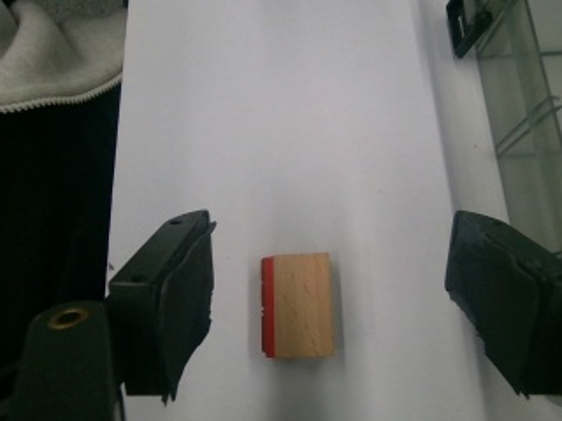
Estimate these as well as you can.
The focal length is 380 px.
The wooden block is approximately 1in in width.
